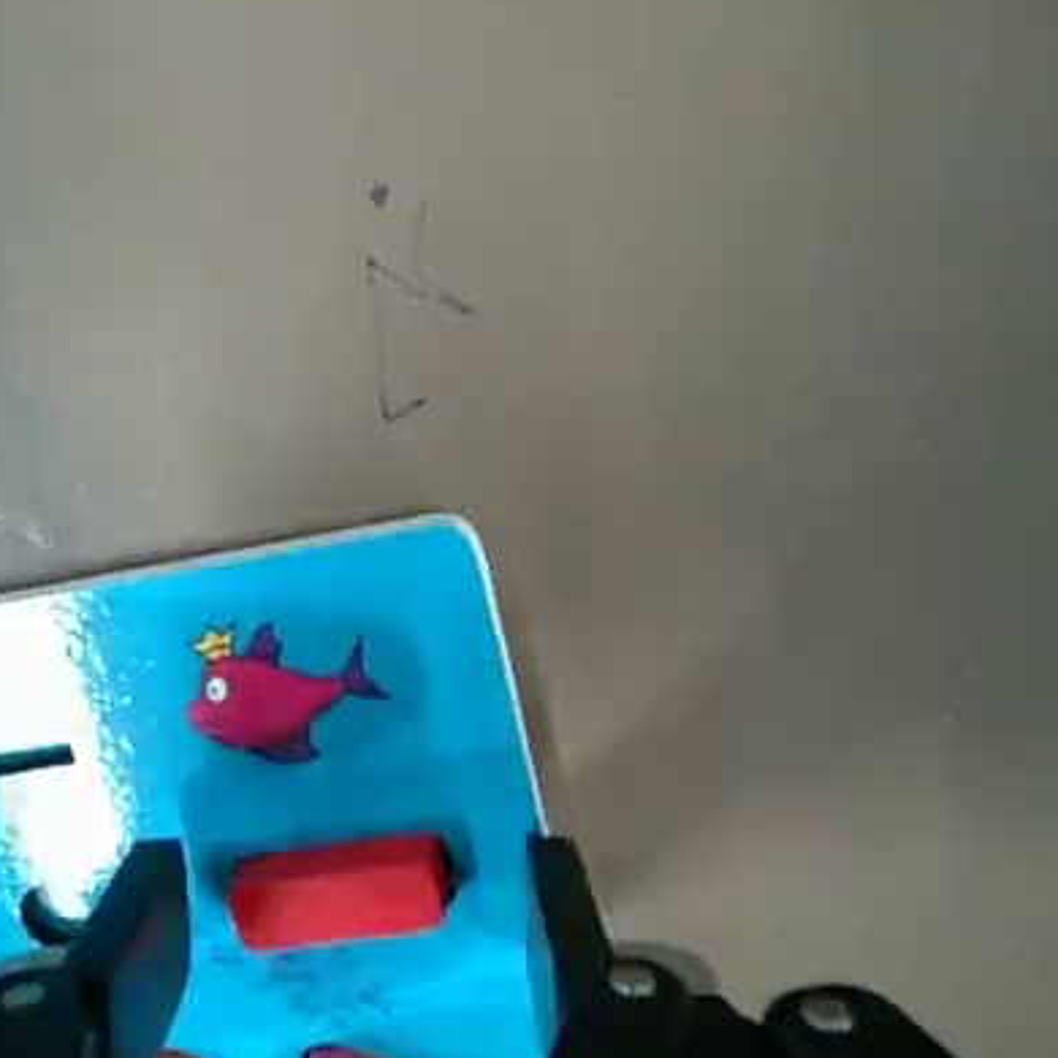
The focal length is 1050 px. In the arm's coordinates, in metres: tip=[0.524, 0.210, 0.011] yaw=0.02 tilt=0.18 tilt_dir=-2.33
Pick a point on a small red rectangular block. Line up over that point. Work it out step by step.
Small red rectangular block: pixel (373, 885)
Going straight down, the gripper lands at: (363, 877)
Error right in the picture ≈ 0.001 m
Error up in the picture ≈ 0.000 m
Picture right, in the arm's axes = (cos(yaw), sin(yaw)) = (cos(0.02), sin(0.02)) = (1.000, 0.020)
Picture up, in the arm's axes = (-sin(yaw), cos(yaw)) = (-0.020, 1.000)
Move = error right × picture right + error up × picture up = 0.001 × (1.000, 0.020) + 0.000 × (-0.020, 1.000) = (0.001, 0.000) m
New position = tip + move = (0.524, 0.210) + (0.001, 0.000) = (0.525, 0.210) m
Distance to move = √(0.001² + 0.000²) = 0.001 m
Lined up before the move (within 0.02 m)? 0.001 < 0.02, so yes
